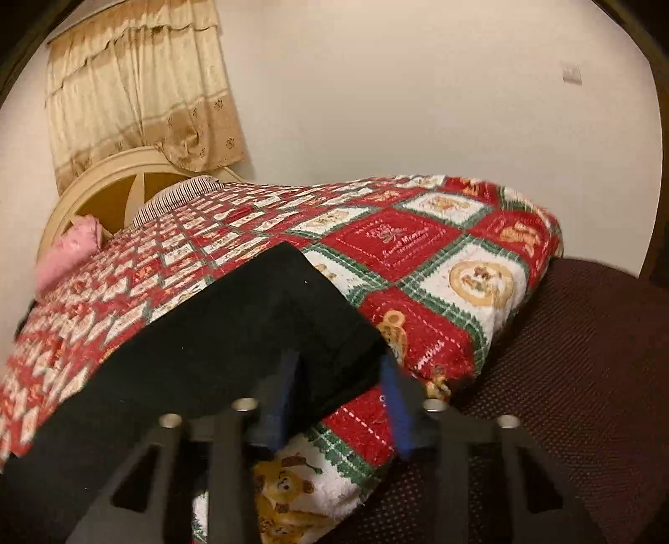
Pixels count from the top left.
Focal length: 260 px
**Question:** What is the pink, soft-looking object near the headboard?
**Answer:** It is a pillow.

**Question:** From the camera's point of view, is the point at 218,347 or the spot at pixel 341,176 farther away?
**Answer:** spot at pixel 341,176

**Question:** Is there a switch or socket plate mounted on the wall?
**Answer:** Yes, there is.

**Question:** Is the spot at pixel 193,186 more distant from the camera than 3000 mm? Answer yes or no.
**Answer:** No

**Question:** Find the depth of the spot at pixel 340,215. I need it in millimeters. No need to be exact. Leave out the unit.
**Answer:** 289

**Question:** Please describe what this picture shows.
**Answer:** The picture shows a bedroom in which a folded black cloth lies on a bed with a patterned red, white and green cover, with gripper fingers visible in the foreground.

